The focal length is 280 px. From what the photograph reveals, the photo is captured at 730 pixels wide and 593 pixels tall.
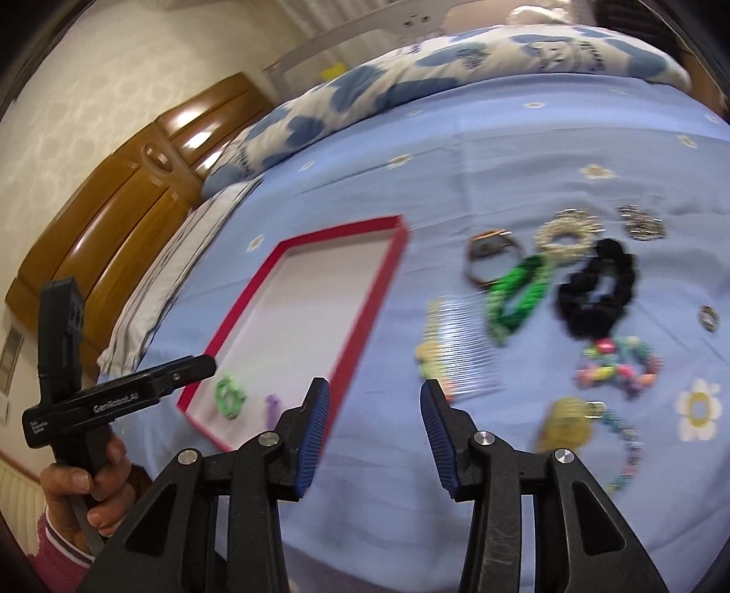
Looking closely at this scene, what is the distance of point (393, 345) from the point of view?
0.760 feet

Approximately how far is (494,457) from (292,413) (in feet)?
0.220

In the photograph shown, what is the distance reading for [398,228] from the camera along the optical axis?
11.26 inches

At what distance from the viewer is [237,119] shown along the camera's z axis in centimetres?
115.8

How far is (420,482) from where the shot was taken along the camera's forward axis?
151 millimetres

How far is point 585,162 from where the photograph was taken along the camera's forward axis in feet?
0.824

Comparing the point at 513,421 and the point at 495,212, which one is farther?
the point at 495,212

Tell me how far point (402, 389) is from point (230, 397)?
0.576 ft

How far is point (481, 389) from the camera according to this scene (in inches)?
6.89

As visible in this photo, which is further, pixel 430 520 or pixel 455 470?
pixel 430 520

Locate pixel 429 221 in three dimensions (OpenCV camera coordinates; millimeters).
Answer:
(68, -108, 314)

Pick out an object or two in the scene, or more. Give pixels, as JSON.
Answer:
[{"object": "glossy wooden headboard", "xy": [114, 219]}, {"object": "white quilt", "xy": [456, 59]}]

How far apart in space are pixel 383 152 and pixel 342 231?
27.3 cm

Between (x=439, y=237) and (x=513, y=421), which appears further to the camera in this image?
(x=439, y=237)

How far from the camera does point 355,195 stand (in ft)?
1.441

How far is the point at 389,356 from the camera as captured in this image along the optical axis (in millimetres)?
227

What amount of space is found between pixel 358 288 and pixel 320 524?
0.739 ft

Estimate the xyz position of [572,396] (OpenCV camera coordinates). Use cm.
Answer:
(12.9, 5.3, 14.1)
